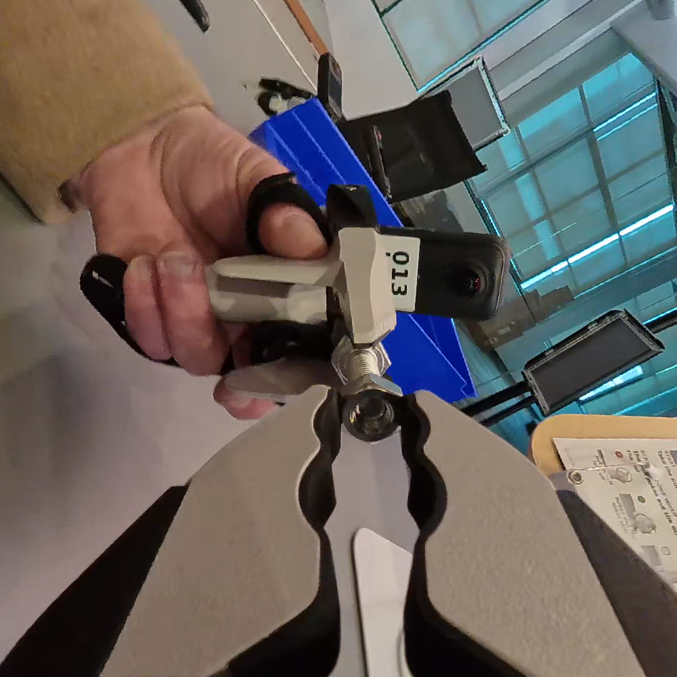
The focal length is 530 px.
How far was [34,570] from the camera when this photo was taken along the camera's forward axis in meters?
0.201

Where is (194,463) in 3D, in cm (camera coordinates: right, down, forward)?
(-8.2, 7.5, 30.7)

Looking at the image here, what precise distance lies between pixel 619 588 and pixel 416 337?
44.7cm

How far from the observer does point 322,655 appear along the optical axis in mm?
67

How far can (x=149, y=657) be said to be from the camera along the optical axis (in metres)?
0.062

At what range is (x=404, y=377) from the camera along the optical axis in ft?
1.834

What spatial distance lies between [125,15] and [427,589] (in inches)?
11.20

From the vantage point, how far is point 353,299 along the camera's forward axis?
0.161 meters

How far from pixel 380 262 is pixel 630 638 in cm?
13.9

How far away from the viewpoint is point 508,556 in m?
0.075

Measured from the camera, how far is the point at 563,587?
0.069 meters

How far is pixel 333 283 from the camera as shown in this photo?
0.183 m

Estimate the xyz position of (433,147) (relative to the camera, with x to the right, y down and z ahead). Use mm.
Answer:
(260, -478, 1461)

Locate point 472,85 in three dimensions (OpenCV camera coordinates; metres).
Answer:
(0.469, -0.828, 1.928)

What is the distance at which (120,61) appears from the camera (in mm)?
265
